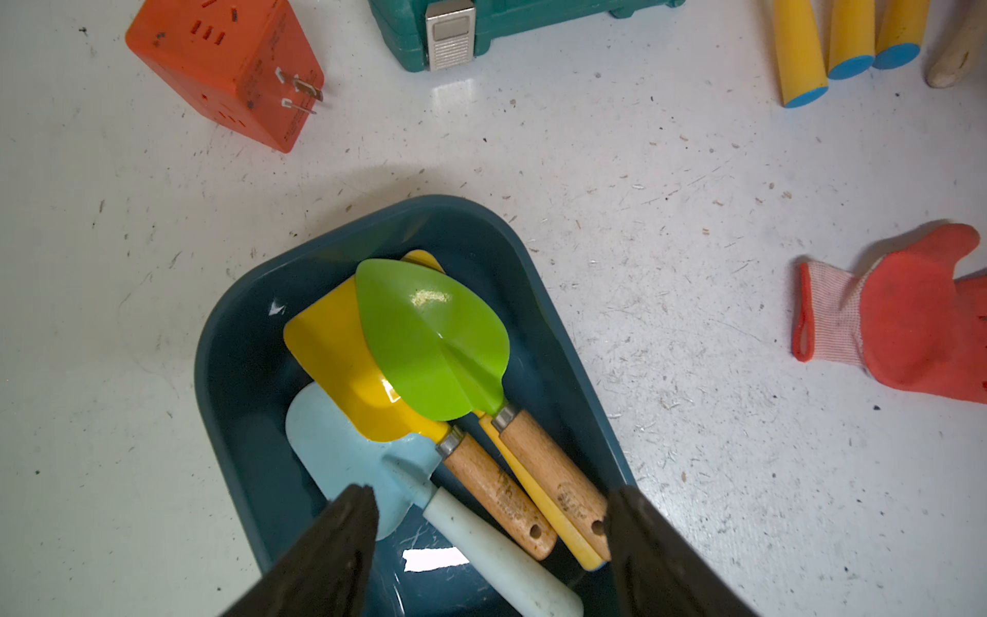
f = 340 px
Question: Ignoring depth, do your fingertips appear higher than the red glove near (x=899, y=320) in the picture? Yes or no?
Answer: No

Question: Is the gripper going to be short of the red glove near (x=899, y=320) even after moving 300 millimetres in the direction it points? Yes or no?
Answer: No

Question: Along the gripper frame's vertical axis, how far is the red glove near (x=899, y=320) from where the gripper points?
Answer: 35 millimetres down

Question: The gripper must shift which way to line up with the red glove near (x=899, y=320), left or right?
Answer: right

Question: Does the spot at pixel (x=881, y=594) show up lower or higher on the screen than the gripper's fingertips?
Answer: Lower

